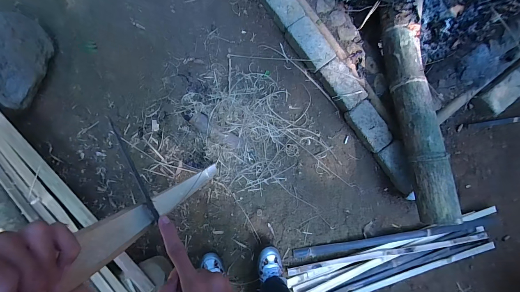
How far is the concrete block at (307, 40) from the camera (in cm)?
105.7
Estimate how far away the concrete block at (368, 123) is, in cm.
106.1
